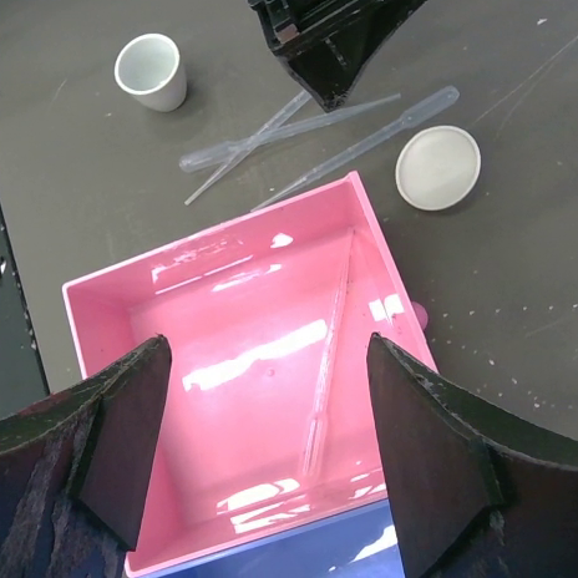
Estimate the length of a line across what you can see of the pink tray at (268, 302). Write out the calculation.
True size ≈ 14.9 cm
Opposite edges: (196, 234), (300, 525)
Size in the image = √((300 - 196)² + (525 - 234)²) = 309 px
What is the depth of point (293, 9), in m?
0.21
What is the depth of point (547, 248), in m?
0.29
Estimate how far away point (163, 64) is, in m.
0.34
